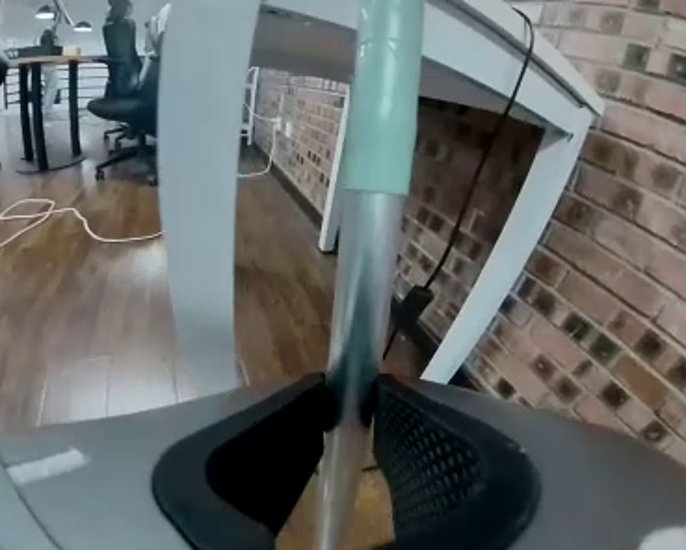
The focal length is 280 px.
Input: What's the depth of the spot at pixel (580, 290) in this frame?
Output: Approx. 43.3 cm
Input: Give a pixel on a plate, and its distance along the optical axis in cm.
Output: There isn't a plate in this view.
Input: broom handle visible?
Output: Yes
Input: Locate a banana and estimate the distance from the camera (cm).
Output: I don't see the banana anywhere in the frame.
